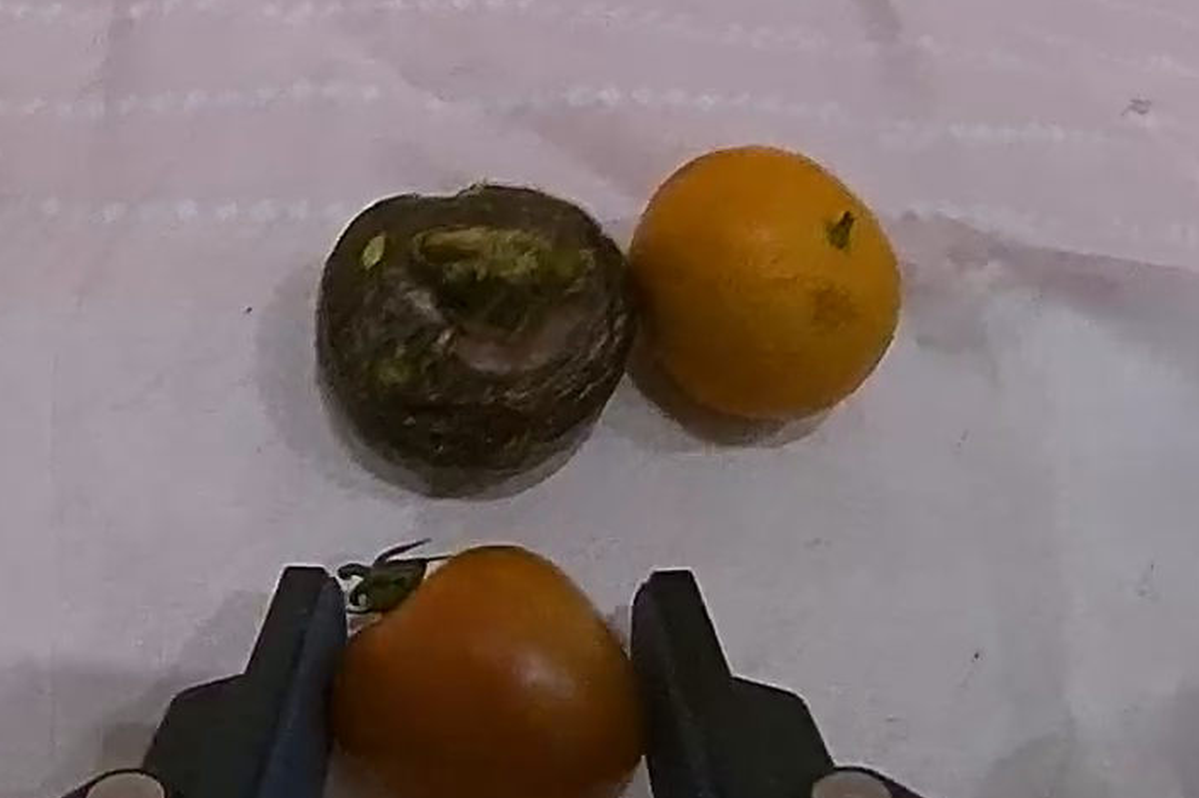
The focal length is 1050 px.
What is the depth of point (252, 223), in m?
0.15
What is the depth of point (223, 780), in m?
0.08
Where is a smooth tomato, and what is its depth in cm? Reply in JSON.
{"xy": [489, 696], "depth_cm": 10.1}
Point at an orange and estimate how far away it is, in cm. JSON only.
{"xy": [765, 279], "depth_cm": 12.6}
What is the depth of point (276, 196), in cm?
15.2
